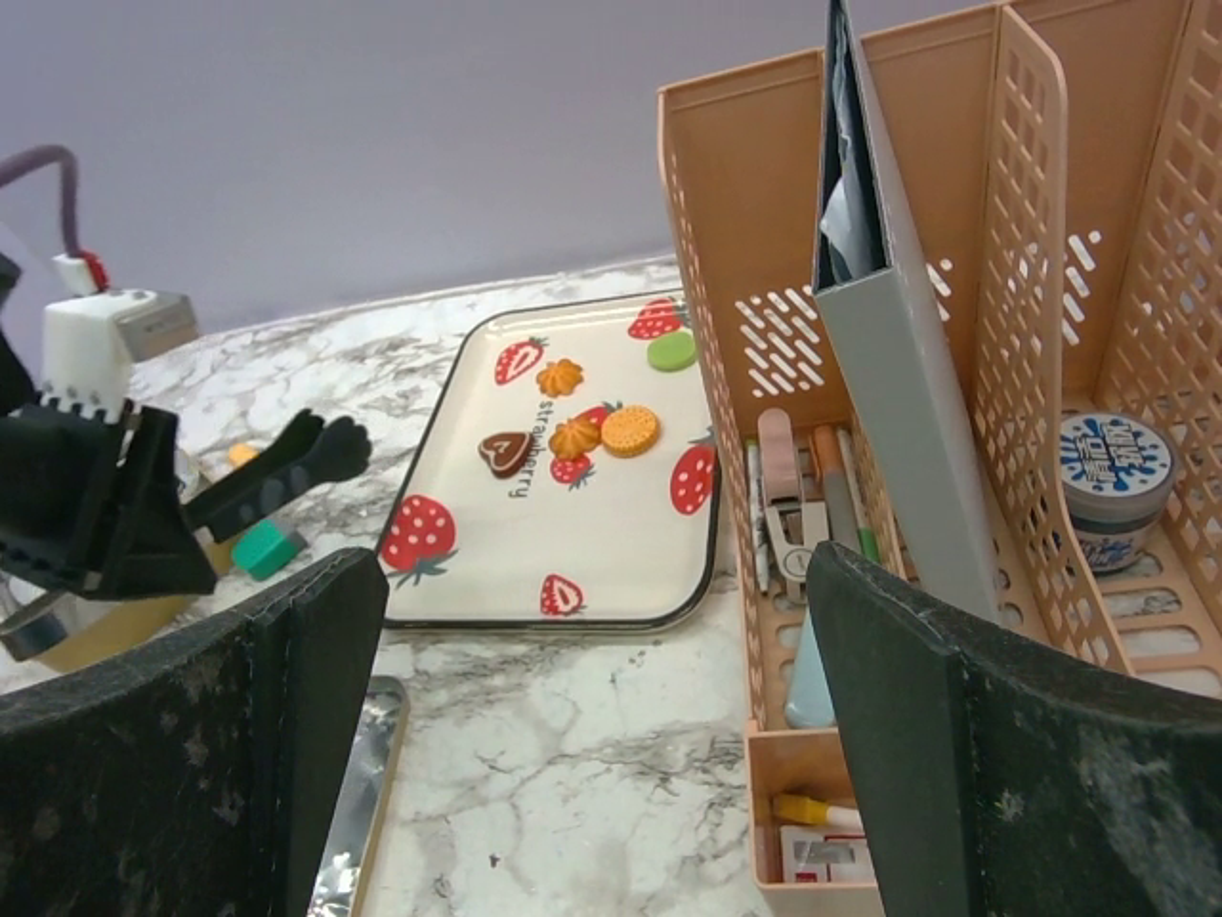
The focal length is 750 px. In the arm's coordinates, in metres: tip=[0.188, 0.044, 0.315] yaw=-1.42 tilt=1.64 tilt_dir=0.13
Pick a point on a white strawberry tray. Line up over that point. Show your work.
White strawberry tray: pixel (600, 539)
Spot straight below the gripper: (749, 875)
Gap right in the image ~ -0.088 m
Gap up in the image ~ 0.251 m
Image right, in the arm's axes = (cos(yaw), sin(yaw)) = (cos(-1.42), sin(-1.42)) = (0.150, -0.989)
Image up, in the arm's axes = (-sin(yaw), cos(yaw)) = (0.989, 0.150)
Move = gap right * image right + gap up * image up = -0.088 * (0.150, -0.989) + 0.251 * (0.989, 0.150) = (0.235, 0.125) m
Goal = tip + move = (0.188, 0.044) + (0.235, 0.125) = (0.423, 0.169) m
Length of the move = sqrt(0.235**2 + 0.125**2) = 0.266 m
Lined up before the move (within 0.02 m)? 0.266 >= 0.02, so no
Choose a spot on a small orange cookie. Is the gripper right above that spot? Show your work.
Small orange cookie: pixel (634, 428)
Spot straight below the gripper: (749, 875)
Gap right in the image ~ -0.057 m
Gap up in the image ~ 0.346 m
Image right, in the arm's axes = (cos(yaw), sin(yaw)) = (cos(-1.42), sin(-1.42)) = (0.150, -0.989)
Image up, in the arm's axes = (-sin(yaw), cos(yaw)) = (0.989, 0.150)
Move = gap right * image right + gap up * image up = -0.057 * (0.150, -0.989) + 0.346 * (0.989, 0.150) = (0.334, 0.108) m
Goal = tip + move = (0.188, 0.044) + (0.334, 0.108) = (0.522, 0.152) m
Length of the move = sqrt(0.334**2 + 0.108**2) = 0.351 m
Lined up (within 0.02 m)? 0.351 >= 0.02, so no
